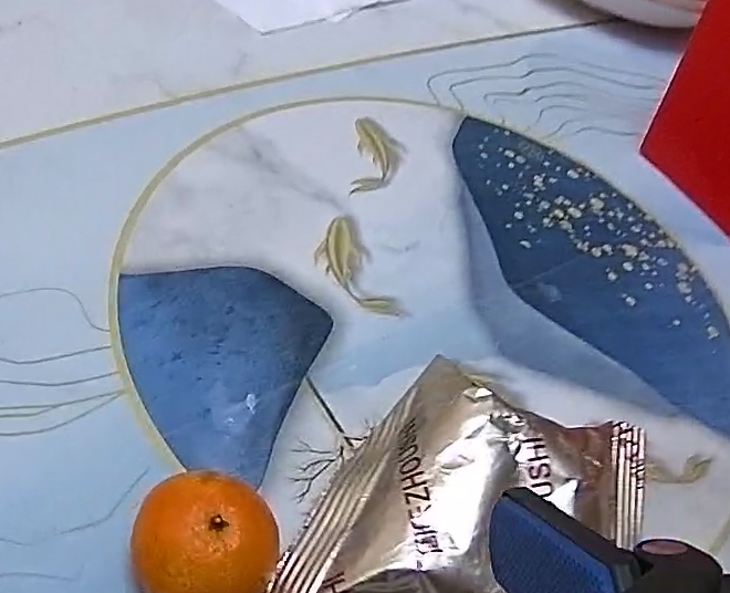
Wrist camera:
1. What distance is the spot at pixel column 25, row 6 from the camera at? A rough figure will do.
38 centimeters from the camera.
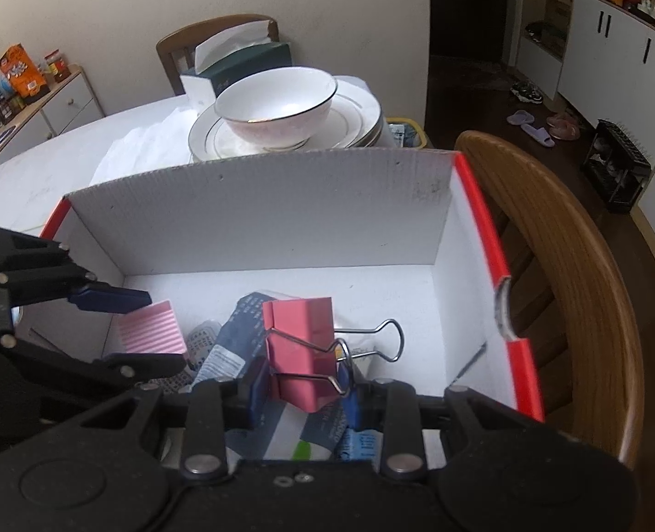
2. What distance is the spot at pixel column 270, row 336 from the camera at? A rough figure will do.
15 centimeters from the camera.
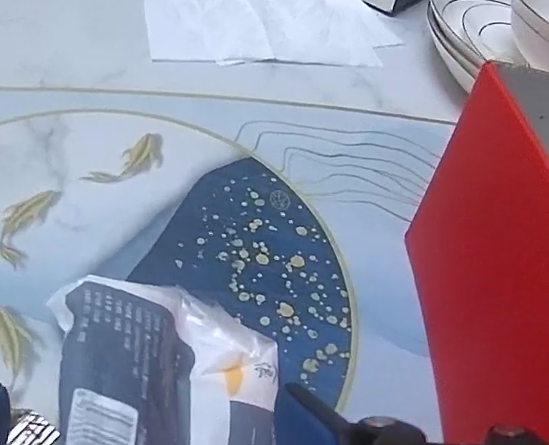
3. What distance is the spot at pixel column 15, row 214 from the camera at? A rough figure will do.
27 centimeters from the camera.
